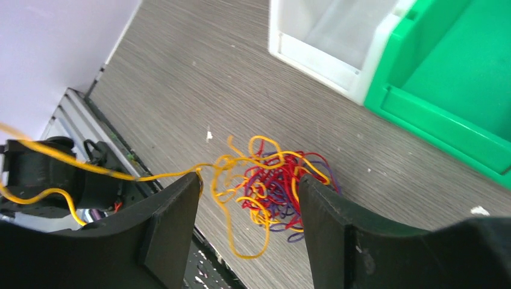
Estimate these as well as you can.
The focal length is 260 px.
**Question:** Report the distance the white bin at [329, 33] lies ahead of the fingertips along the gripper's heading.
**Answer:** The white bin at [329, 33] is 20.0 cm ahead.

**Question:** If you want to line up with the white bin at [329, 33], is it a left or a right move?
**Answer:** Looks like right.

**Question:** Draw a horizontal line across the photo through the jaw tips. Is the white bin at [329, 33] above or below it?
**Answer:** The white bin at [329, 33] appears above the jaw tips in the photo.

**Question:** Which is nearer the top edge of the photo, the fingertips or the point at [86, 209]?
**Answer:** The fingertips are closer to the top edge than the point at [86, 209].

